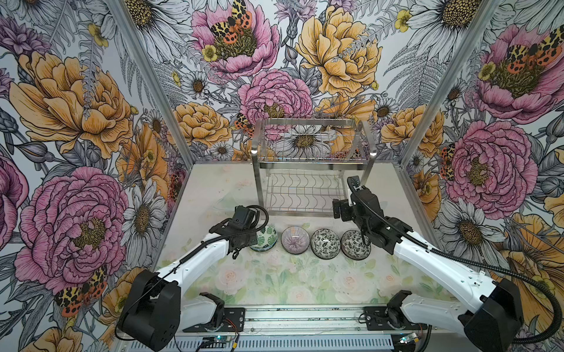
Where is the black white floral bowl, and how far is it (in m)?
(325, 243), 0.901 m
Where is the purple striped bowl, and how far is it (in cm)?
(295, 240), 91.3 cm
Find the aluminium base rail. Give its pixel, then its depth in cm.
(296, 318), 76.9 cm
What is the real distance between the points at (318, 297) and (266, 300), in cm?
18.5
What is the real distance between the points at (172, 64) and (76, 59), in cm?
32.5
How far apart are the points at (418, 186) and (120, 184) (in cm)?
130.3
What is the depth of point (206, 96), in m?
0.97
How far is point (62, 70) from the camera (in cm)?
55.4
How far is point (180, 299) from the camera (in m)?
0.44
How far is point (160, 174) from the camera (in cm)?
96.8
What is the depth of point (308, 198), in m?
1.03
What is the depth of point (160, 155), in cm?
97.9
